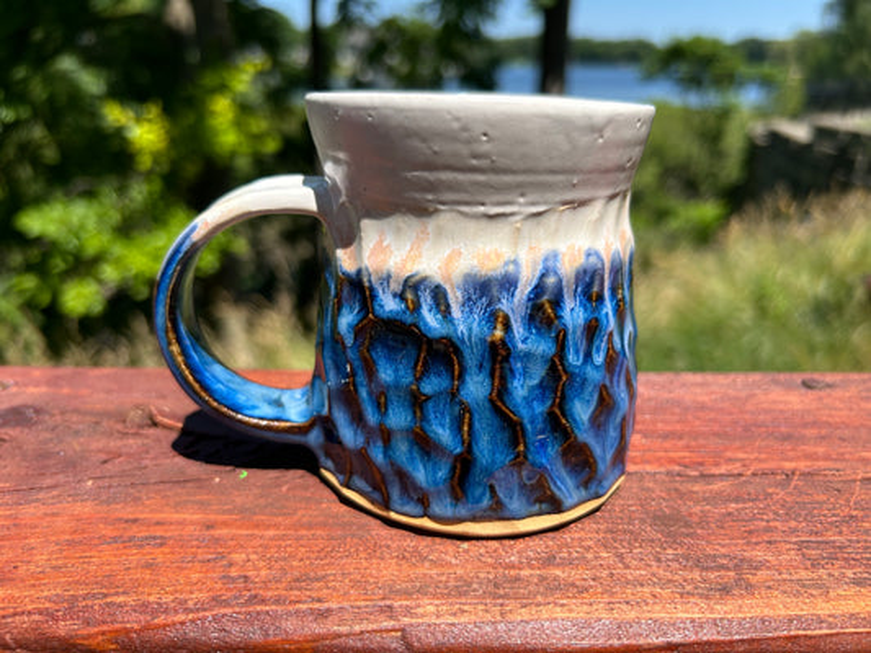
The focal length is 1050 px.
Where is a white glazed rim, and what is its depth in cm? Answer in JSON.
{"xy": [473, 100], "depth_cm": 24.1}
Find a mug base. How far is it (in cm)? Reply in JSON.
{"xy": [471, 524], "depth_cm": 27.3}
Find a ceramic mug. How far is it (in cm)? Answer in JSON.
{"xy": [450, 307], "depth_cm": 25.5}
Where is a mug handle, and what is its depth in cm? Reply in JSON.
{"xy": [190, 335], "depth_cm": 29.7}
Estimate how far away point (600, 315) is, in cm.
26.7
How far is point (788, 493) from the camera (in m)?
0.299
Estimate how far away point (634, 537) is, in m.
0.278
